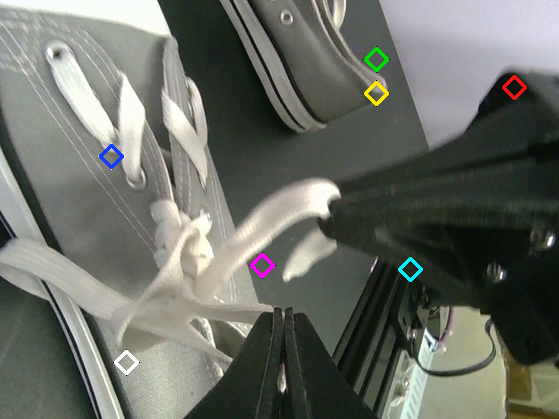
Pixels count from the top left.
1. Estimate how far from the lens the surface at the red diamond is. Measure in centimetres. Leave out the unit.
12.6
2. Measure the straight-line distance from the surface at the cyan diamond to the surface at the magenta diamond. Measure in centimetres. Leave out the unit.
12.9
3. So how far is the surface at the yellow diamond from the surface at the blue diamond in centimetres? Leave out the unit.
18.6
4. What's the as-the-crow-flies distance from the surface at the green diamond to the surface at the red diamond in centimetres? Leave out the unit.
39.3
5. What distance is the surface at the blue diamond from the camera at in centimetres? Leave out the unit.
12.8
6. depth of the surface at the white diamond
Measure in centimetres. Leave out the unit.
12.6
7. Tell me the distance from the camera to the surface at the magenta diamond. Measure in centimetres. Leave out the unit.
23.6
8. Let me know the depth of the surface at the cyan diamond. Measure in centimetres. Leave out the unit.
12.3
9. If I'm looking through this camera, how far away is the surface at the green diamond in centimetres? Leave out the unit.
47.8
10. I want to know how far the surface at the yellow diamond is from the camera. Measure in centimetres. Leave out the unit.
24.3
